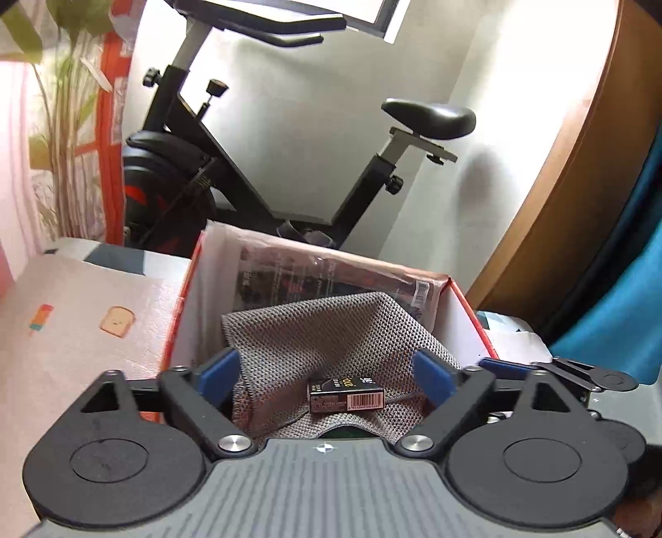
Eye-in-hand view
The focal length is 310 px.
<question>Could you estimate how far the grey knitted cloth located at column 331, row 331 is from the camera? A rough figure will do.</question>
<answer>roughly 298mm</answer>
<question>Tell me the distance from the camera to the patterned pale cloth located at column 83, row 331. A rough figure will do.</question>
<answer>roughly 279mm</answer>
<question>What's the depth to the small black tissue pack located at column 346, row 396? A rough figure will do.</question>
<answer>roughly 249mm</answer>
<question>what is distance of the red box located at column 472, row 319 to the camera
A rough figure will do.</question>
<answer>roughly 332mm</answer>
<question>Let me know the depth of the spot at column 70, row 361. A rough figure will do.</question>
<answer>roughly 244mm</answer>
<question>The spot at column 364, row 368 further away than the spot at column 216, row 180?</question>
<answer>no</answer>
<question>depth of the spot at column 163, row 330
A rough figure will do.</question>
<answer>roughly 331mm</answer>
